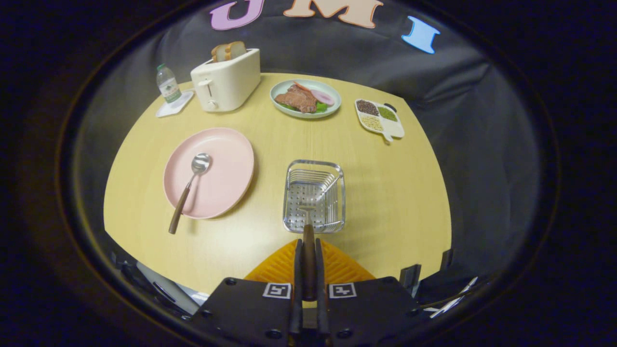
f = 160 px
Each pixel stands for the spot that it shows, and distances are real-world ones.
how far apart the spot at (262, 104) and the spot at (345, 80)
43.7 cm
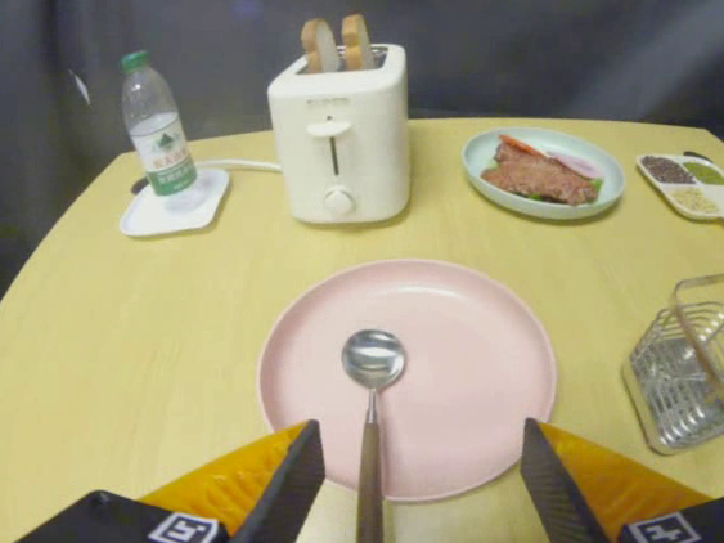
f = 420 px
how far apart the spot at (473, 63) and the spot at (512, 492)
72.2 cm
